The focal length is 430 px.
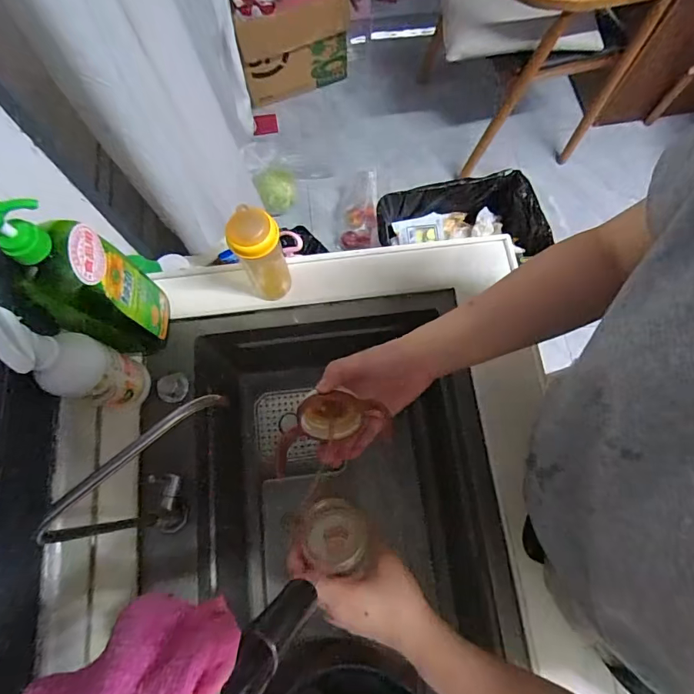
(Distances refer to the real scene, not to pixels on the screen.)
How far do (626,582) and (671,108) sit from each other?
186.9 centimetres

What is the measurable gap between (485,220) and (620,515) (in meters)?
0.673

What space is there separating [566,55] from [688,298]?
127.6cm

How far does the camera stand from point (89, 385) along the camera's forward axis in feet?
1.546

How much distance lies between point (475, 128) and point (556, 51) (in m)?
0.428

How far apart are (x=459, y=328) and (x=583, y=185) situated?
143.9 centimetres

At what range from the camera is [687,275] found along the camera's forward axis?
0.245m

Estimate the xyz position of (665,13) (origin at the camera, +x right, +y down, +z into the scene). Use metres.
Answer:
(0.880, -0.923, 1.202)

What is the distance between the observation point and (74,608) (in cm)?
48.5

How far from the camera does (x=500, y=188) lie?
79.8 cm

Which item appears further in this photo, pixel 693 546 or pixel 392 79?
pixel 392 79

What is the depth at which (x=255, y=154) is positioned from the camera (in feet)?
4.963

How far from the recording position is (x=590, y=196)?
1562mm

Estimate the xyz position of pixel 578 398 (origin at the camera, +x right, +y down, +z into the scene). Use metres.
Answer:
(0.172, 0.039, 0.323)

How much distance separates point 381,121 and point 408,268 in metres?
1.285

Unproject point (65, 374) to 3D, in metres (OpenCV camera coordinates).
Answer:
(-0.290, 0.028, 0.447)

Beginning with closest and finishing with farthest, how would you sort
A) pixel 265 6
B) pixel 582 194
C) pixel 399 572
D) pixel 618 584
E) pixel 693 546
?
1. pixel 693 546
2. pixel 618 584
3. pixel 399 572
4. pixel 265 6
5. pixel 582 194

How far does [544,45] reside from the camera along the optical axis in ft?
3.715

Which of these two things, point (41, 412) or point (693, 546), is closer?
point (693, 546)

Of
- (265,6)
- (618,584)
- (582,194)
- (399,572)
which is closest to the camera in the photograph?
(618,584)

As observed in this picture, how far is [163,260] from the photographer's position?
718 millimetres

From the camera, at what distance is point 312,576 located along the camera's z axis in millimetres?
412
